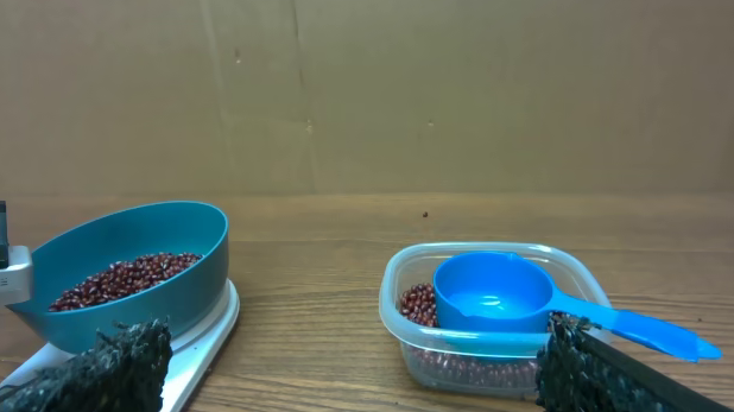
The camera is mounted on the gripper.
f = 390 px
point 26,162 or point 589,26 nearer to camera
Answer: It looks like point 589,26 is nearer.
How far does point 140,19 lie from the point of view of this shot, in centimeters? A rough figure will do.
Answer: 58 cm or so.
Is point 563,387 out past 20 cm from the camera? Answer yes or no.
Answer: no
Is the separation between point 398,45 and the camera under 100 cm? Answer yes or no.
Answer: yes
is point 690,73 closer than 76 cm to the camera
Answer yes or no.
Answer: yes
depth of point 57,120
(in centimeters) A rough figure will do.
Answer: Point 57,120 sits about 67 cm away.
